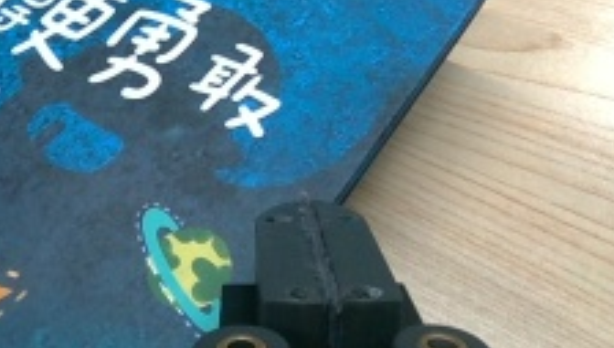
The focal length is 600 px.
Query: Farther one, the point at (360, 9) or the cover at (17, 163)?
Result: The point at (360, 9).
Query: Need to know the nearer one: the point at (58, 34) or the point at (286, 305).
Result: The point at (286, 305).
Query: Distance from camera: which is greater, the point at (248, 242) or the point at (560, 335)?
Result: The point at (560, 335).
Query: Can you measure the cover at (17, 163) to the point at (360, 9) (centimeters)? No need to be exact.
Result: 9 centimeters.
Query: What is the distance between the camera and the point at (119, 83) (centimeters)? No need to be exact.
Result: 14 centimeters.
